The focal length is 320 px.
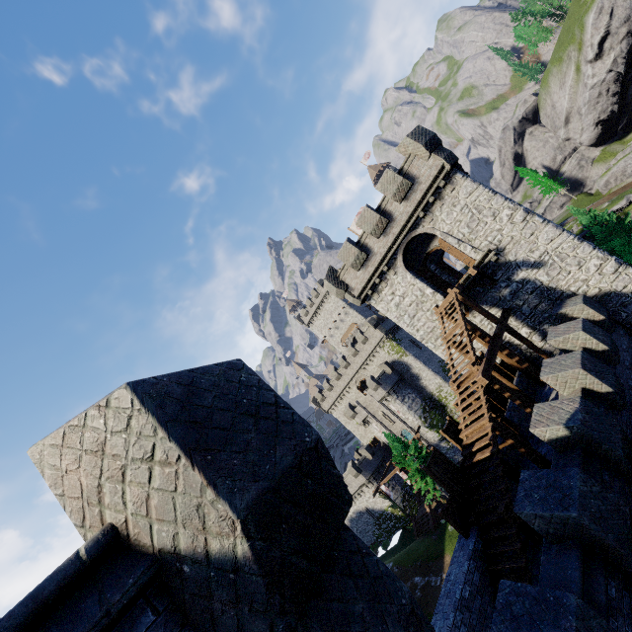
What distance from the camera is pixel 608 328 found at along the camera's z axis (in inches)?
582

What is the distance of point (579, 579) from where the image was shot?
6.25 m

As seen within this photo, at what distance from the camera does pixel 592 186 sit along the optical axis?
63656mm

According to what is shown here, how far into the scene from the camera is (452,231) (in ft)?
62.9

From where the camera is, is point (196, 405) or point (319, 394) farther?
point (319, 394)

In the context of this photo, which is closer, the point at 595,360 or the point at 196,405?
the point at 196,405

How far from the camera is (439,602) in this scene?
9.35m

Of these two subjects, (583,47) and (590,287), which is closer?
(590,287)

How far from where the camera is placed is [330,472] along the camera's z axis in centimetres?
287

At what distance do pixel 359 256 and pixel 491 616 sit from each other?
58.6 ft

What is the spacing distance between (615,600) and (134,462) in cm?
932

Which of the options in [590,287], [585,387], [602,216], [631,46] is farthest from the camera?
[631,46]

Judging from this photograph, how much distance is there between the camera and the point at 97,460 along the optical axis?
2.26 metres

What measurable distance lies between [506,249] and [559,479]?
13.9 m

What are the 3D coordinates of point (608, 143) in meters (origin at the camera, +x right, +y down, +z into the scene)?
(56.75, -33.40, 61.25)

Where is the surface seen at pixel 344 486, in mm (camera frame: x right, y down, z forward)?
(262, 1586, 2941)

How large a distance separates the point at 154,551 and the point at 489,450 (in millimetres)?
11874

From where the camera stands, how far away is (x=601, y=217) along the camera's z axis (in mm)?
38531

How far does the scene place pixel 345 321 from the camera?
2613 inches

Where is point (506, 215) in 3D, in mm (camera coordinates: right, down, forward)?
(10631, -5605, 17672)

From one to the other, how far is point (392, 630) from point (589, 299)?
744 inches

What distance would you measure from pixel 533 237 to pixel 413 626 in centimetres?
1979

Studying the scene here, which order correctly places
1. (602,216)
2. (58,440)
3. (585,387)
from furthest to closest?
(602,216)
(585,387)
(58,440)
